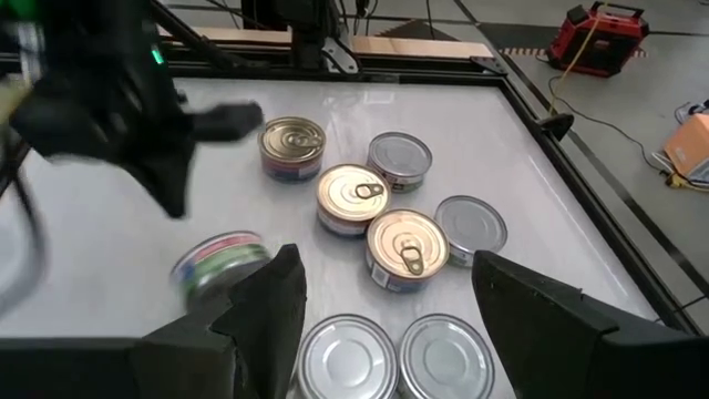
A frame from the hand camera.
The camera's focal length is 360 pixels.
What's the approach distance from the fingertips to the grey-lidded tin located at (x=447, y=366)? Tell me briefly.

Around 143 mm to go.

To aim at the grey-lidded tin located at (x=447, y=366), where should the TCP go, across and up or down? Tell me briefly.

Just 65 mm to the right and 186 mm down.

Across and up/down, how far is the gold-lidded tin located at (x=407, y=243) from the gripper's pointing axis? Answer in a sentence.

The alignment correction needed for the gold-lidded tin located at (x=407, y=243) in the tool frame is 39 mm to the right and 115 mm down.

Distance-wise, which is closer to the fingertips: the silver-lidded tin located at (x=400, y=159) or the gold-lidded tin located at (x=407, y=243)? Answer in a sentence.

It's the gold-lidded tin that's closer.

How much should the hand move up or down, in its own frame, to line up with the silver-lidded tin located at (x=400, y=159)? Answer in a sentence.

The up/down offset of the silver-lidded tin located at (x=400, y=159) from the tool axis, in the end effector's frame, is 57 mm down.

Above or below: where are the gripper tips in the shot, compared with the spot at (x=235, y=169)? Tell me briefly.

In the shot, the gripper tips are below the spot at (x=235, y=169).

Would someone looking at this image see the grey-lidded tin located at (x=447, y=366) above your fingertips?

No.

